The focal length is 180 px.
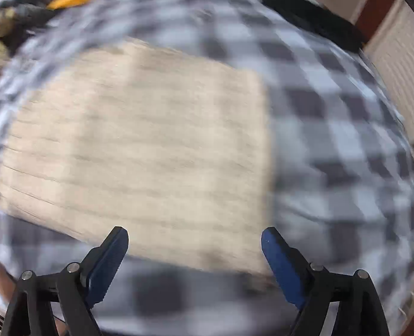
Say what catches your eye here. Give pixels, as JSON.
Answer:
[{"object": "checked sheet", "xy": [343, 155]}]

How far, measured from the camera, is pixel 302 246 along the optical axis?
0.192 metres

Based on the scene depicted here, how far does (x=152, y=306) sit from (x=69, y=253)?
14.5 cm

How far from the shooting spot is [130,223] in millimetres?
194

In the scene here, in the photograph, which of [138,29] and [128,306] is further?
[138,29]

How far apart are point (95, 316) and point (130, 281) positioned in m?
0.096

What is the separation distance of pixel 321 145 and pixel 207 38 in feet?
0.944

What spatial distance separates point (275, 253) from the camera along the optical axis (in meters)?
0.087

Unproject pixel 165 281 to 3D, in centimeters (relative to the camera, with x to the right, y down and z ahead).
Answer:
(-4.8, 13.4, 18.5)

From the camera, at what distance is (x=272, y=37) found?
31.4cm

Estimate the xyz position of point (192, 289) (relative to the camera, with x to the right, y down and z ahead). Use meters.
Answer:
(-0.015, 0.144, 0.182)

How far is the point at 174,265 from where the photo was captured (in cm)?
18.8

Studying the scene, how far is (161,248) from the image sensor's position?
190mm

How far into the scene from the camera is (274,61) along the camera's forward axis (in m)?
0.280

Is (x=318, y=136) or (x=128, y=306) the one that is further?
(x=318, y=136)

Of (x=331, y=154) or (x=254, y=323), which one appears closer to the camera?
(x=254, y=323)

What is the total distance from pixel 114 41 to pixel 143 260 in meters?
0.455

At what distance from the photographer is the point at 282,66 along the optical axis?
0.909 ft
